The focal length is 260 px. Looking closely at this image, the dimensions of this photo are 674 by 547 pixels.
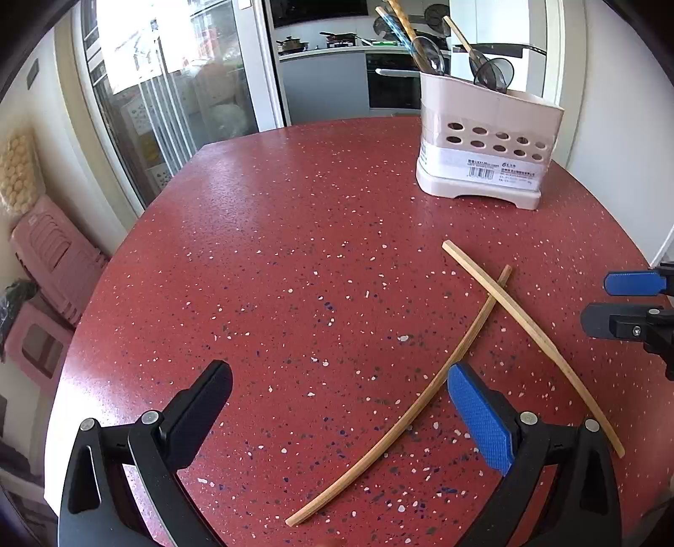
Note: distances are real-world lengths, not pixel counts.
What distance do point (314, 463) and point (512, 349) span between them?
140mm

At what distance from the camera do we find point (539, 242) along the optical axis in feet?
0.647

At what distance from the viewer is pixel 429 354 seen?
148mm

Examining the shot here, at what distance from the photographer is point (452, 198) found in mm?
248

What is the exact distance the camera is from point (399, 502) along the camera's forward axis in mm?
96

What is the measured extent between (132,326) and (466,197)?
36.6 centimetres

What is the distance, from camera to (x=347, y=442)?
12.1 centimetres

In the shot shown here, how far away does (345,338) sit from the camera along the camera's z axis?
0.531 feet

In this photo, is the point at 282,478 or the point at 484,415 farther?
the point at 282,478

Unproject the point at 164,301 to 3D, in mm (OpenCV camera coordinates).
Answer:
(-160, 14, 200)

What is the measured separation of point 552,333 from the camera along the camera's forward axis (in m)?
0.141

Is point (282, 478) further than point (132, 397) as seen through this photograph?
No

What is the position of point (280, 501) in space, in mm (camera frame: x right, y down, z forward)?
(-32, 114, 101)

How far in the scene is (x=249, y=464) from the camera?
11.5 cm

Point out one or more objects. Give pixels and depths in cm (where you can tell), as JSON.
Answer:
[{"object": "glass sliding door", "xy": [169, 84]}, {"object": "red speckled table", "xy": [274, 253], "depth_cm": 22.0}, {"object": "pale pink utensil holder", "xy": [485, 143], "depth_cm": 18.9}]

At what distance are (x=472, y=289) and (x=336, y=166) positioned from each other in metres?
0.236

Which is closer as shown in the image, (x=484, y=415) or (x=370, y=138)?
(x=484, y=415)

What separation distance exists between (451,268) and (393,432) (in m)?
0.128
